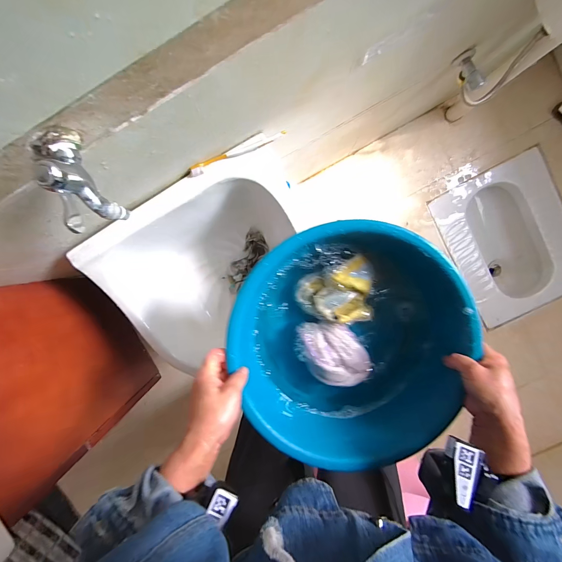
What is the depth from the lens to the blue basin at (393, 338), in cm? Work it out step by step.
Edges: (226, 344), (483, 344)
Real size across the view ≈ 39.4 cm
Apparent size = 483 − 226 = 257 px
Focal length ≈ 280 px
Depth = focal length × real size ÷ apparent size = 280 × 39.4 ÷ 257 = 42.9 cm
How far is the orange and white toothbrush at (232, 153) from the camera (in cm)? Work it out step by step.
Edges: (186, 177), (284, 130)
Real size across the view ≈ 18.5 cm
Apparent size = √((284 − 186)² + (177 − 130)²) = 109 px
Depth = focal length × real size ÷ apparent size = 280 × 18.5 ÷ 109 = 47.5 cm
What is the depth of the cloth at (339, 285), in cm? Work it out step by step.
Edges: (296, 289), (372, 289)
Real size across the view ≈ 12.2 cm
Apparent size = 372 − 296 = 76 px
Depth = focal length × real size ÷ apparent size = 280 × 12.2 ÷ 76 = 44.9 cm
